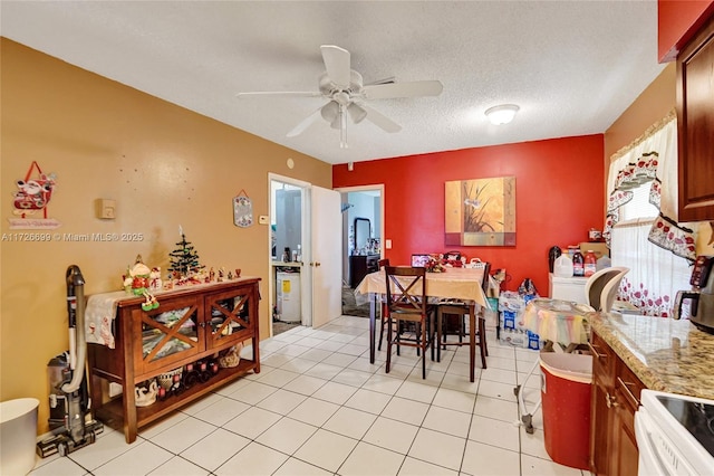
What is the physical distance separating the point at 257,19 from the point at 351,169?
3.36 metres

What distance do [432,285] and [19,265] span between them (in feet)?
9.71

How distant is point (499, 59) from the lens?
2.08 meters

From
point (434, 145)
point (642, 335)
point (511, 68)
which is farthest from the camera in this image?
point (434, 145)

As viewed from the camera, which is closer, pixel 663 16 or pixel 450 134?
pixel 663 16

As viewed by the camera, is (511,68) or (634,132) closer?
(511,68)

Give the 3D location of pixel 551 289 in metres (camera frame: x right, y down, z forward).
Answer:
(2.25, 0.60, 3.53)

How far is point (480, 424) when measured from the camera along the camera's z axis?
6.98 feet

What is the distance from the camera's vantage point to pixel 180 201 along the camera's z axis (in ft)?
9.18

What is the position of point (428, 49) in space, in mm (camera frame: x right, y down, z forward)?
(462, -1206, 1958)

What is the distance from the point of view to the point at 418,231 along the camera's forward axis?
4562 millimetres

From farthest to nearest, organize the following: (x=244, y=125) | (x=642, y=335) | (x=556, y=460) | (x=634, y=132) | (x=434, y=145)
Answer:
(x=434, y=145), (x=244, y=125), (x=634, y=132), (x=556, y=460), (x=642, y=335)

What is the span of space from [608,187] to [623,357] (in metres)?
2.77

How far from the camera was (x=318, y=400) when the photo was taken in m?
2.46

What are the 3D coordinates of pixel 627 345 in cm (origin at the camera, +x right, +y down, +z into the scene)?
(104, 41, 117)

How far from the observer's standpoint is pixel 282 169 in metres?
4.04

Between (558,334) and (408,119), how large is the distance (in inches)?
91.0

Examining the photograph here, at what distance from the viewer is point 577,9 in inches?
63.5

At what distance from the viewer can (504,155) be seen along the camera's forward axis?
4039 millimetres

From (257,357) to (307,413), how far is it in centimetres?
89

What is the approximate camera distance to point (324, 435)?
2027 mm

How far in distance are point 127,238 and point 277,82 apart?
170 centimetres

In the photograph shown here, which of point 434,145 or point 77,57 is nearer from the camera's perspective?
point 77,57
